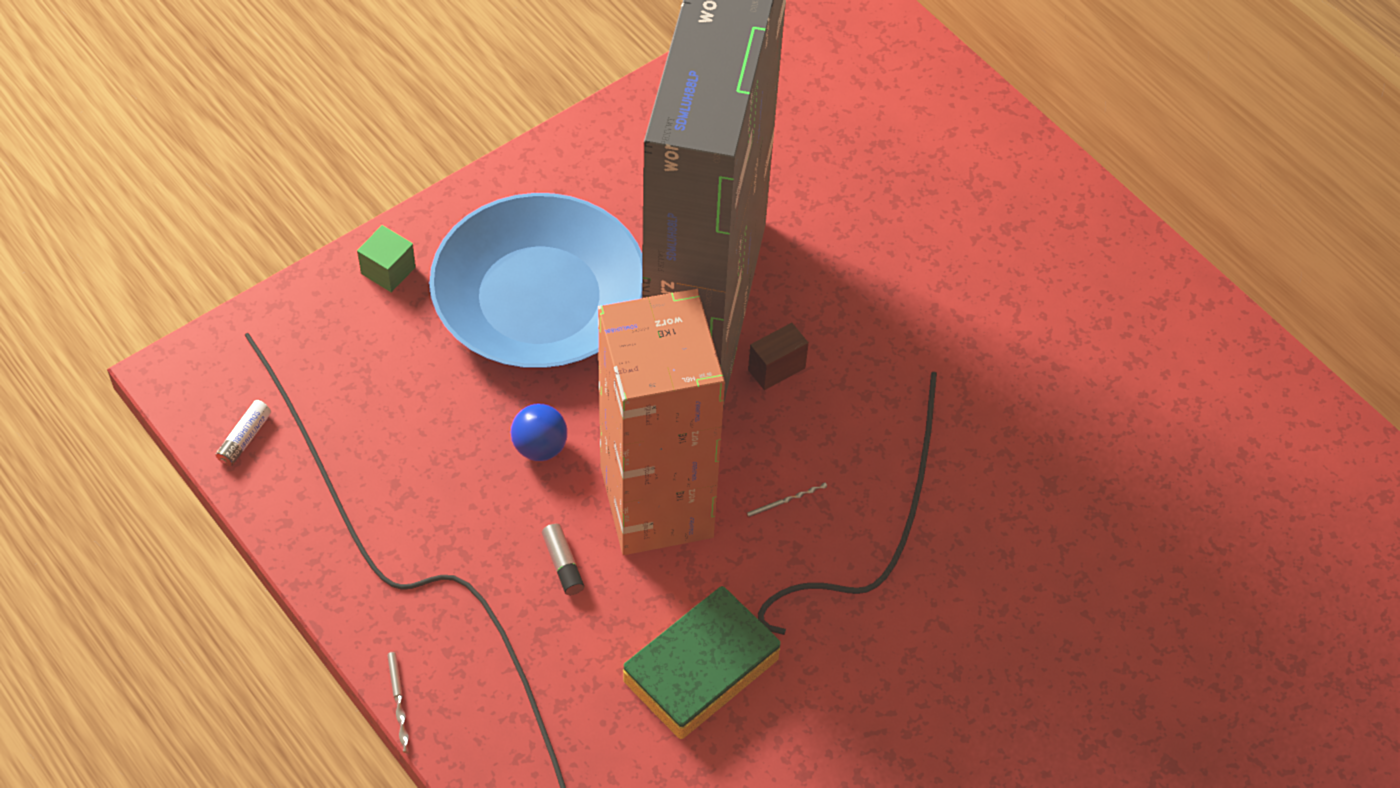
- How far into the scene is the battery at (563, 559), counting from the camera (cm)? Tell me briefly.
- From the viewpoint of this photo, the battery at (563, 559) is 146 cm away.
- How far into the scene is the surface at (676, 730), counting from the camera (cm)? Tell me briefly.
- From the viewpoint of this photo, the surface at (676, 730) is 140 cm away.
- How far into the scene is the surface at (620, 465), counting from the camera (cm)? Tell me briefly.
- From the viewpoint of this photo, the surface at (620, 465) is 140 cm away.
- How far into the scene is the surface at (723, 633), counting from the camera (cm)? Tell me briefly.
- From the viewpoint of this photo, the surface at (723, 633) is 142 cm away.
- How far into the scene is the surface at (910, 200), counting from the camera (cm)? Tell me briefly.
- From the viewpoint of this photo, the surface at (910, 200) is 166 cm away.
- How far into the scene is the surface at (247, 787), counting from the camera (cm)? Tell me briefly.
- From the viewpoint of this photo, the surface at (247, 787) is 211 cm away.
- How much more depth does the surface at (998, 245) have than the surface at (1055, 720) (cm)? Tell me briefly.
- The range offset of the surface at (998, 245) beyond the surface at (1055, 720) is 22 cm.
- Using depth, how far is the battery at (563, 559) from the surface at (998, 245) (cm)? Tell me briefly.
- Measured in 3D, the distance from the battery at (563, 559) to the surface at (998, 245) is 43 cm.
